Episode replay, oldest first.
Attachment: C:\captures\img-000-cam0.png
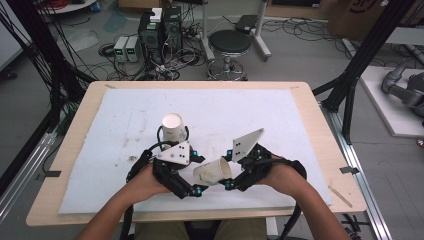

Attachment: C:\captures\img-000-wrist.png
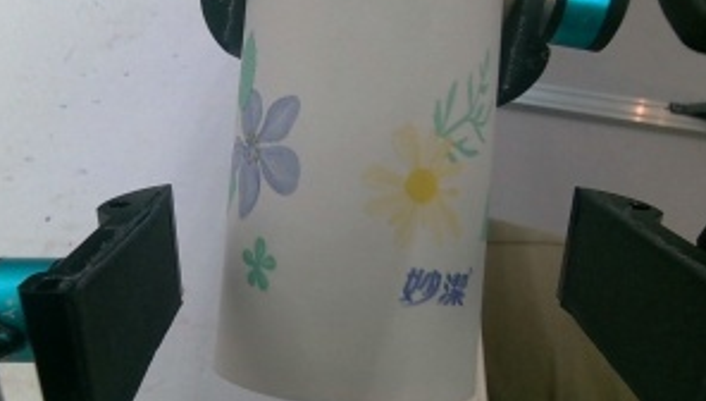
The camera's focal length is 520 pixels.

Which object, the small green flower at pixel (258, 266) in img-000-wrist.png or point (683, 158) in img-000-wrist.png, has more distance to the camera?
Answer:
Point (683, 158) in img-000-wrist.png is deeper.
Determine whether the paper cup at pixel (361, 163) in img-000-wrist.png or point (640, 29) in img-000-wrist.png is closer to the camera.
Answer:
That would be the paper cup at pixel (361, 163) in img-000-wrist.png.
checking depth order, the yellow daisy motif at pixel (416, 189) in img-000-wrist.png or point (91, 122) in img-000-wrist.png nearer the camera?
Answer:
The yellow daisy motif at pixel (416, 189) in img-000-wrist.png is in front.
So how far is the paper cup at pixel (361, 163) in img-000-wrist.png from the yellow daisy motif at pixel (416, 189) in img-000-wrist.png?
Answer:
About 0.9 cm apart.
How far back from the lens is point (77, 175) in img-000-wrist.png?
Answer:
The depth is 26.7 cm.
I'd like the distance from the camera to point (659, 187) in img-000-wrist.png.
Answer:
Point (659, 187) in img-000-wrist.png sits about 113.0 cm away.
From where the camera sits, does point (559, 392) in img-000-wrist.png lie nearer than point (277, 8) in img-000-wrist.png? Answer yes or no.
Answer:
No.
